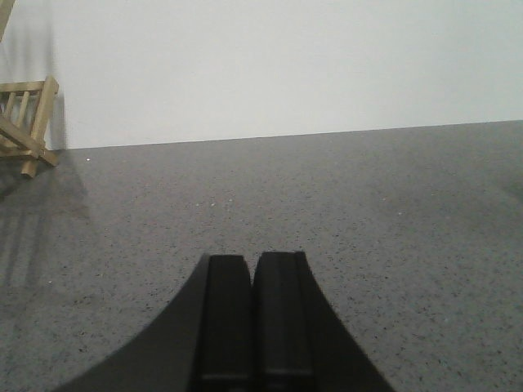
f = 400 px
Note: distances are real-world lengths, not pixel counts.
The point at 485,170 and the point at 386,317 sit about 317mm from each other.
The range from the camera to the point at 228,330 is 83mm.
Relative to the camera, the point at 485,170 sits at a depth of 497mm.
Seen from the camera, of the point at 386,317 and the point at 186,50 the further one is the point at 186,50.
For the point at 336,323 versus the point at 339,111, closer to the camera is the point at 336,323.
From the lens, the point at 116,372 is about 65mm away.
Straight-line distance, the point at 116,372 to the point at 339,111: 654mm.
